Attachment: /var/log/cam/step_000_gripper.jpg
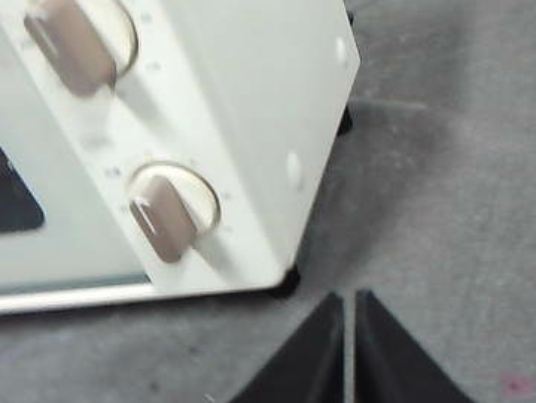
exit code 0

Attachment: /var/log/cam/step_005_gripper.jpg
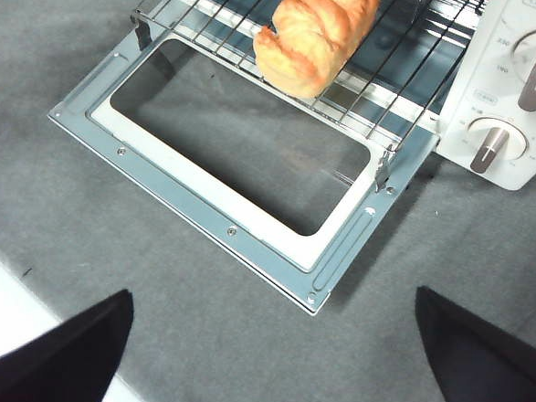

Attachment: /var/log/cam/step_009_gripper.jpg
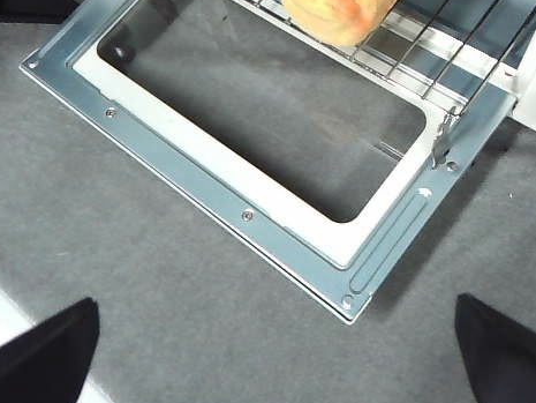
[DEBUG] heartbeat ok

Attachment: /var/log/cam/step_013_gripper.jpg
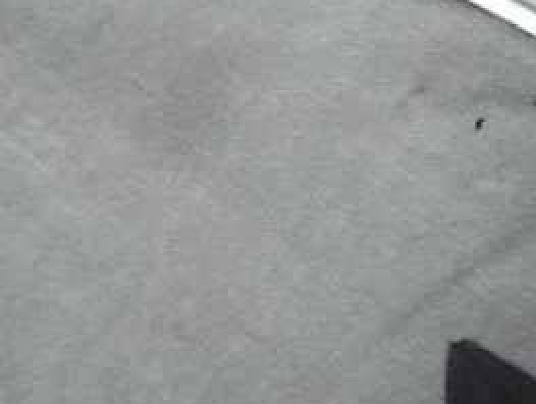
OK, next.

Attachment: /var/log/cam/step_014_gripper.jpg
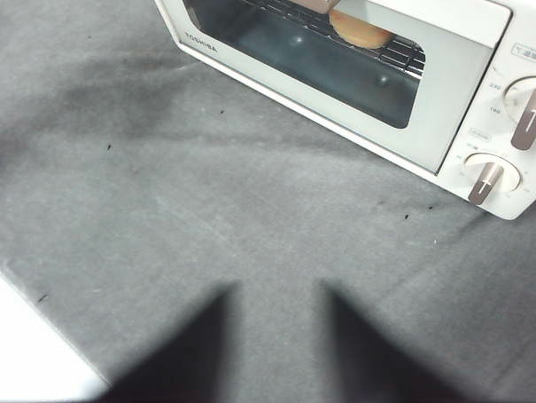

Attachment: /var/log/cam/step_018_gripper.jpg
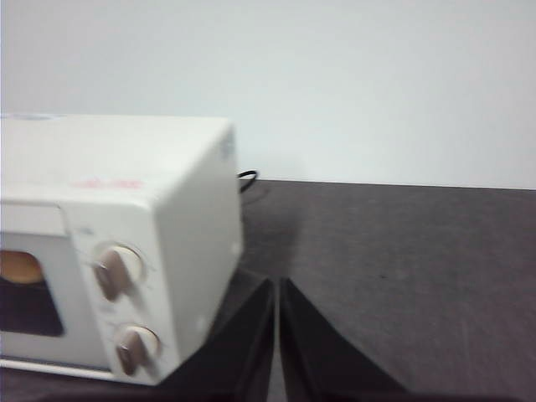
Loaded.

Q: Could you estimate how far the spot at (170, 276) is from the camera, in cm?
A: 27.2 centimetres.
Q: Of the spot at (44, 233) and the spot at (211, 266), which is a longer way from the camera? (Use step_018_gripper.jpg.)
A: The spot at (211, 266).
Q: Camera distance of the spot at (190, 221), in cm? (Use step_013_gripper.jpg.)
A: 34.4 centimetres.
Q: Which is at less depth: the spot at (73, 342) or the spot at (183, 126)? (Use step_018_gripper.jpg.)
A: The spot at (73, 342).
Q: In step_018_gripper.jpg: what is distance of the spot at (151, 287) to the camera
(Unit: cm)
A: 26.9 centimetres.
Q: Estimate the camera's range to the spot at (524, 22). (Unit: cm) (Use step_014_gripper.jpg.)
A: 17.6 centimetres.
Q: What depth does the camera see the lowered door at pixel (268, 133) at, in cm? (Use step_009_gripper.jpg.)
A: 37.1 centimetres.
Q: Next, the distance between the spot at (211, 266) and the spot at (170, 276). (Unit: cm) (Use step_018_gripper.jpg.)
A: 9.4 centimetres.
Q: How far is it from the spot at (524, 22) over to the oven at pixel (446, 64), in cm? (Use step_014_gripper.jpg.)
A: 5.0 centimetres.
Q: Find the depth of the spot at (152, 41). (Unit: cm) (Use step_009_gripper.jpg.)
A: 41.5 centimetres.
